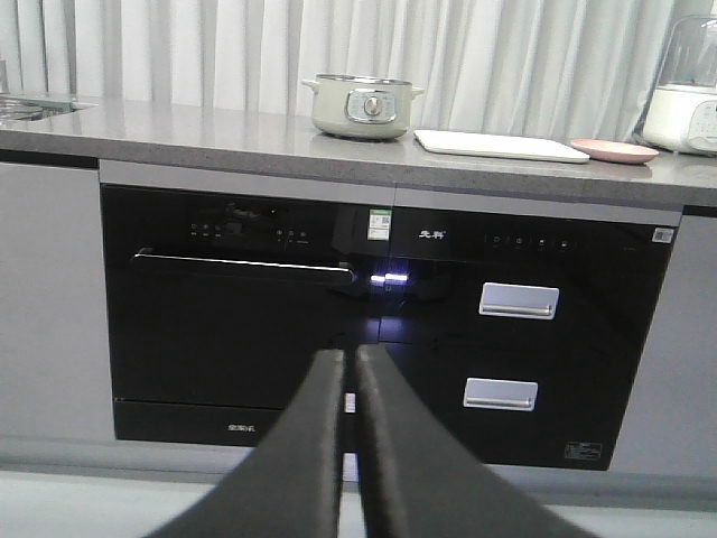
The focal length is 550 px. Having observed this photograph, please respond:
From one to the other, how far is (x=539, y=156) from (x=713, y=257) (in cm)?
41.3

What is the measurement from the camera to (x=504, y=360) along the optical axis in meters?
1.263

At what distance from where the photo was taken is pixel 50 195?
1.119 meters

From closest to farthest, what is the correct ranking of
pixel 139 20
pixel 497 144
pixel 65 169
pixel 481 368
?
pixel 65 169 → pixel 481 368 → pixel 497 144 → pixel 139 20

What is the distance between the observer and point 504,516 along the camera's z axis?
6.1cm

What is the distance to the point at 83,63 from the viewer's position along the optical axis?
1663 mm

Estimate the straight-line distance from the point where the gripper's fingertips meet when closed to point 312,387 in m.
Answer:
0.025

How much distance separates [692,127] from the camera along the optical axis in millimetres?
1496

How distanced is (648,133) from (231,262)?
1275mm

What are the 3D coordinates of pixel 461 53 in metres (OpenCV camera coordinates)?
(0.344, -0.568, 1.649)

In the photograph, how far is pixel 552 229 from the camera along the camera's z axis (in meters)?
1.157

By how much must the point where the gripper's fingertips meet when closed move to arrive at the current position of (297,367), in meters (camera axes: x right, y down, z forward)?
(-0.109, 0.249, 1.142)

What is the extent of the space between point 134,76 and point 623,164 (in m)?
1.369

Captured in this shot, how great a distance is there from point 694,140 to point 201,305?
135.7cm

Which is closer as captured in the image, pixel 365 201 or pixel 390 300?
pixel 365 201

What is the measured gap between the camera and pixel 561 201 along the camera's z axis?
113.4 cm

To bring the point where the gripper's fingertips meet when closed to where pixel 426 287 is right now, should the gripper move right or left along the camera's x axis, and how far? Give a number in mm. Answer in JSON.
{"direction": "right", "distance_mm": 176}

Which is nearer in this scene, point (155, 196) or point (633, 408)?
point (155, 196)

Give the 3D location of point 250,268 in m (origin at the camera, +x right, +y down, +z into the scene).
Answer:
(-0.198, 0.050, 1.156)

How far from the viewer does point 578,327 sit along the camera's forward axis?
4.054ft

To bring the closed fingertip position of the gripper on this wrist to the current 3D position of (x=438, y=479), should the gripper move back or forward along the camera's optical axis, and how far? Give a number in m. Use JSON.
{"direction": "back", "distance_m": 0.051}

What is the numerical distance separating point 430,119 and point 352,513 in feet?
3.654

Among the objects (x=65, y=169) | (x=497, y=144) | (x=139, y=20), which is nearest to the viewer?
(x=65, y=169)

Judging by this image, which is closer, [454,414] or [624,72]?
[454,414]

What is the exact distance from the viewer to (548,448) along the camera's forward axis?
1.349m

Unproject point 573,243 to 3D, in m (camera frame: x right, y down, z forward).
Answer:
(0.479, -0.002, 1.169)

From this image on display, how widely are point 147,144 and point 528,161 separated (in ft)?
2.631
